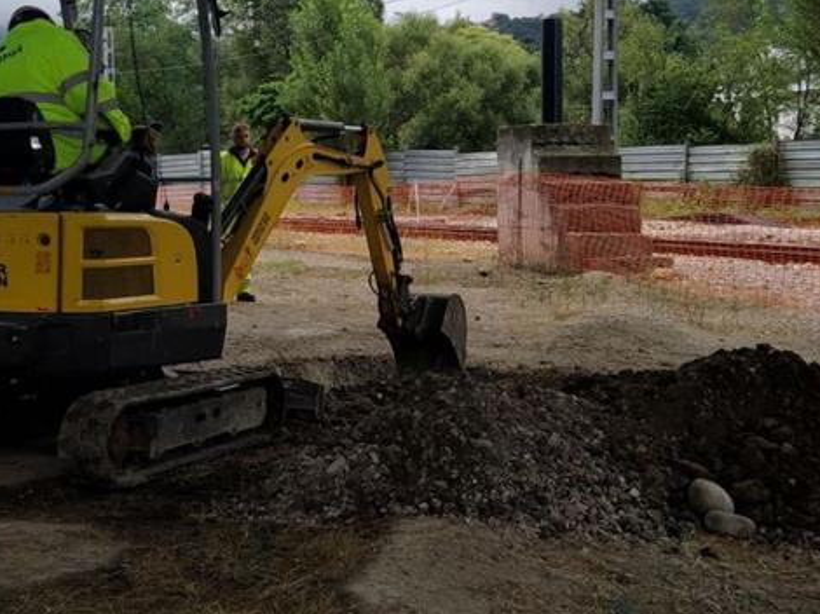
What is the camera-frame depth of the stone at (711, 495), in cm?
547.3
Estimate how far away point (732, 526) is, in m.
5.289
